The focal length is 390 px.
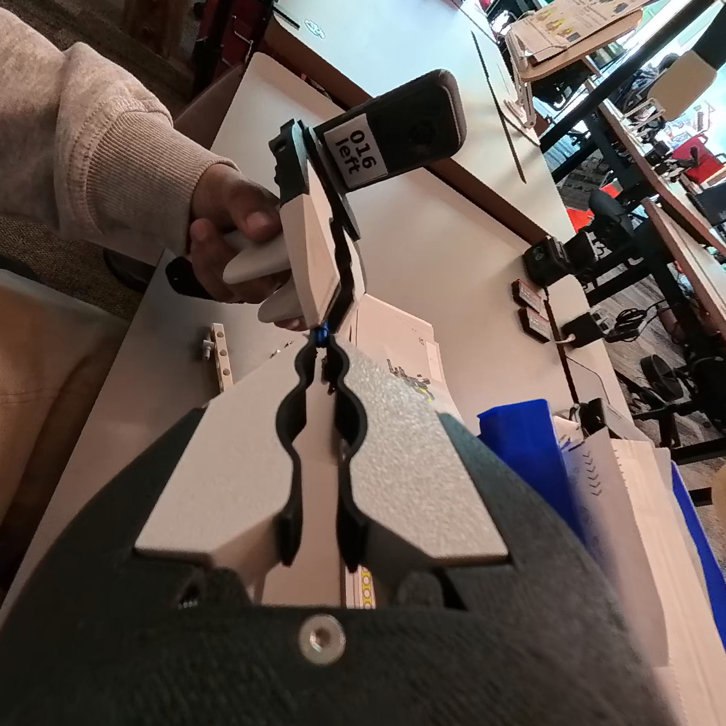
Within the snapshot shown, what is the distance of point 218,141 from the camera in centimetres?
40.1

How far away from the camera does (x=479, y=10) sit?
1697 mm

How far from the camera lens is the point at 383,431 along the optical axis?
9.0cm

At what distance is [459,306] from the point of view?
1.787 feet

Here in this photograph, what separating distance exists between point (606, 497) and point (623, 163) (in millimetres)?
2652

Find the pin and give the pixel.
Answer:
[319, 337]

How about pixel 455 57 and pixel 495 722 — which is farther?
pixel 455 57

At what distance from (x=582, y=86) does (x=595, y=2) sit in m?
3.90

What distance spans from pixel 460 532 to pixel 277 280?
19.0cm

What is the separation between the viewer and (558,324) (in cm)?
71.4

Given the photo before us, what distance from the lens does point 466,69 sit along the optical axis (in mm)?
1096

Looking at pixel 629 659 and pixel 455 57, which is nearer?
pixel 629 659

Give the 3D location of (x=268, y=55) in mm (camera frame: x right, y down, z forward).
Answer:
(-137, -434, 548)

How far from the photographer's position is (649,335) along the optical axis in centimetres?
375.0

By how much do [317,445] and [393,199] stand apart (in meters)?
0.41

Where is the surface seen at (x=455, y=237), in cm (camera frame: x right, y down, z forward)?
(14.0, -19.6, 63.6)

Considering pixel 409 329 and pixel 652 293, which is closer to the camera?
pixel 409 329

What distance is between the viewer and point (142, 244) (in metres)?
0.27
